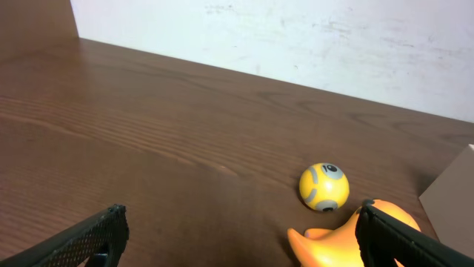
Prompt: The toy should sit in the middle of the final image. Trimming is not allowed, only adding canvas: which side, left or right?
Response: Right

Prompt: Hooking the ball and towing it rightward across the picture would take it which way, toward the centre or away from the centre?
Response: Away from the centre

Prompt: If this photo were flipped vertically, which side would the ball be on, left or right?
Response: Right

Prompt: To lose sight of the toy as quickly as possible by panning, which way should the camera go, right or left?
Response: Left

